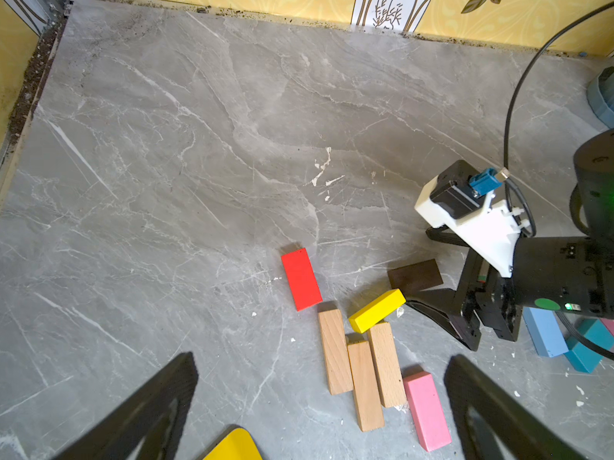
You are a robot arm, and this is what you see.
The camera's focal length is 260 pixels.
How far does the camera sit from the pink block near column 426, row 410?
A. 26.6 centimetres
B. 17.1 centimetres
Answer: A. 26.6 centimetres
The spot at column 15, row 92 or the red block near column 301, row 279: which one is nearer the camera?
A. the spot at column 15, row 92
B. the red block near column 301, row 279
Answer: B. the red block near column 301, row 279
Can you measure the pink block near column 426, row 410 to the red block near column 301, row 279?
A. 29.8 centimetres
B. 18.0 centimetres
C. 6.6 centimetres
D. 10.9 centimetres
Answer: B. 18.0 centimetres
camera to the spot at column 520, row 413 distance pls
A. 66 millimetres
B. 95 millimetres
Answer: A. 66 millimetres
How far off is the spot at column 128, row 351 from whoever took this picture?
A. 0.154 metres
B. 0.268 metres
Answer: B. 0.268 metres
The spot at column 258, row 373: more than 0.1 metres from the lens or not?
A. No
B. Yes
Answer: B. Yes
